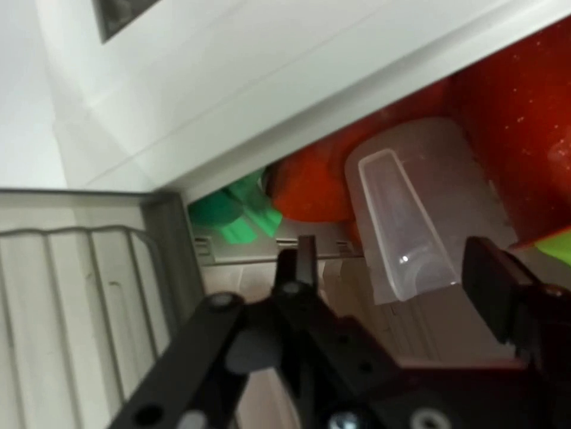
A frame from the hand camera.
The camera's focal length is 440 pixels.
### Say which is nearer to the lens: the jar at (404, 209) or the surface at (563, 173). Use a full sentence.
Looking at the jar at (404, 209) and the surface at (563, 173), what sits nearer the lens is the surface at (563, 173).

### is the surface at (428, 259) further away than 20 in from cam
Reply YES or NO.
NO

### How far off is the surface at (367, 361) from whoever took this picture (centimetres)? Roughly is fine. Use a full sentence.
Seen from the camera, the surface at (367, 361) lies at a depth of 9 cm.

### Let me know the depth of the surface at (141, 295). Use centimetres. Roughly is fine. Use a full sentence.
The distance from the camera to the surface at (141, 295) is 13 cm.

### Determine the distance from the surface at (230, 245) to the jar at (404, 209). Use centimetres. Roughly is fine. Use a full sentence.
Between the surface at (230, 245) and the jar at (404, 209), the distance is 9 cm.

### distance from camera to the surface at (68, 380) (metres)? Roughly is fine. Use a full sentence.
In this image, the depth of the surface at (68, 380) is roughly 0.11 m.

